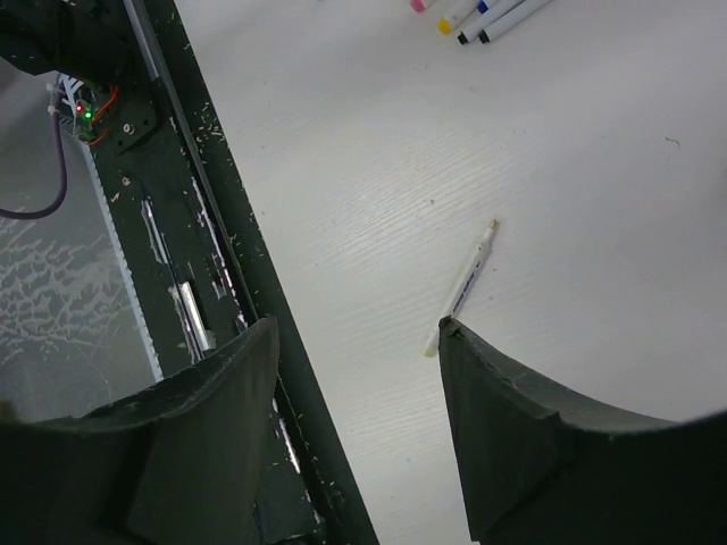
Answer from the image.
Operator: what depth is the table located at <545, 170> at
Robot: 12.1 in
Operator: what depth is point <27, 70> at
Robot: 15.6 in
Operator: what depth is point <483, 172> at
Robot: 12.8 in
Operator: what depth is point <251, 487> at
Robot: 4.4 in
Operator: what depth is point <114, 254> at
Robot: 18.4 in
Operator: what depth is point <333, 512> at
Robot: 15.2 in
